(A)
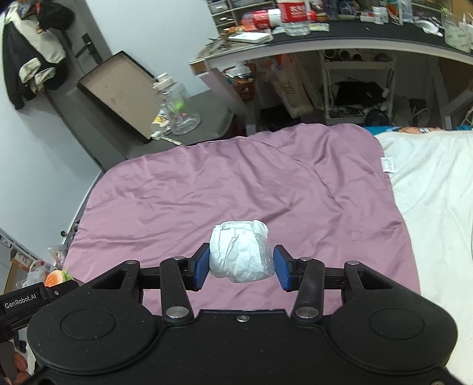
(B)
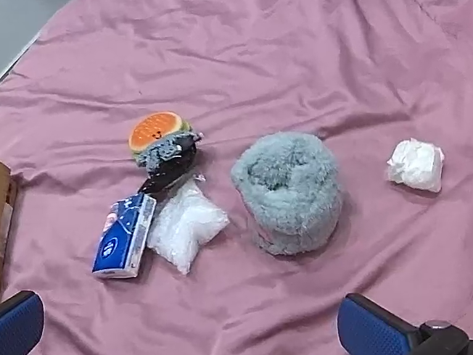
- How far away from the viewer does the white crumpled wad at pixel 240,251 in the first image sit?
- 12.3 centimeters
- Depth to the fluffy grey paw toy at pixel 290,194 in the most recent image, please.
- 31.8 centimeters
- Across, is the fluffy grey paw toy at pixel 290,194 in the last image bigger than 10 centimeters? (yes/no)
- no
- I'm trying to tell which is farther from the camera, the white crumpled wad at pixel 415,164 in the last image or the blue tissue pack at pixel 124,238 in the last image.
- the blue tissue pack
